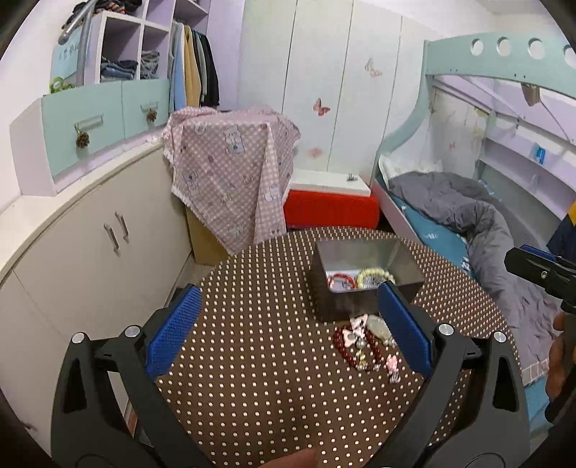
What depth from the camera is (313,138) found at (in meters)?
1.539

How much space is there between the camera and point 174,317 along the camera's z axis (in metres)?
0.078

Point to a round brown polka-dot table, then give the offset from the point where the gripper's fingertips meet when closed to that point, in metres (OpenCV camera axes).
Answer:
[252, 342], offset (-0.043, 0.105, 0.101)

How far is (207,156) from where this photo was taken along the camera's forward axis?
35.15 inches

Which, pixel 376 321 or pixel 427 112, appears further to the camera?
pixel 427 112

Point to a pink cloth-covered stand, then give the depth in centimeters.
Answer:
[230,169], 91.7 centimeters

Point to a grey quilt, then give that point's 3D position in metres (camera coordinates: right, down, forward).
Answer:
(468,216), at (0.957, -0.035, 0.905)

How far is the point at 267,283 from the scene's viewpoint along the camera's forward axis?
1.026ft

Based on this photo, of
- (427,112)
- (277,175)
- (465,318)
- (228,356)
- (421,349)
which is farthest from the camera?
(427,112)

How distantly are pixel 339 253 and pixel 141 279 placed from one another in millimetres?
775

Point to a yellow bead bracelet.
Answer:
[374, 275]

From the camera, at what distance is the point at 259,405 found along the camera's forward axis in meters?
0.166

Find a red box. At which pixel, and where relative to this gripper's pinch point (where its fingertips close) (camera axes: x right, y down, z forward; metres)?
(331, 209), offset (0.280, -0.126, 1.326)

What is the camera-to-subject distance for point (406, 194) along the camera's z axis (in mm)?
1249

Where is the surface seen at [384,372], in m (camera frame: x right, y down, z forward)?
(0.112, 0.175, 0.201)

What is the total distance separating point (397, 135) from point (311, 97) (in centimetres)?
71.4

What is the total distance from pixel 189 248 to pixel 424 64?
6.862 feet

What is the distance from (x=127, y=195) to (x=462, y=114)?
2.306 meters

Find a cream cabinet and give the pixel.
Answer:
(90, 234)

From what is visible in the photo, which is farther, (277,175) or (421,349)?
(277,175)

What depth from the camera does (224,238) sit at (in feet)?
3.501

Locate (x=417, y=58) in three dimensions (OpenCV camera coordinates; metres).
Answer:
(0.975, -1.250, 1.124)

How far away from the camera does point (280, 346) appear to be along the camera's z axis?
0.232 m
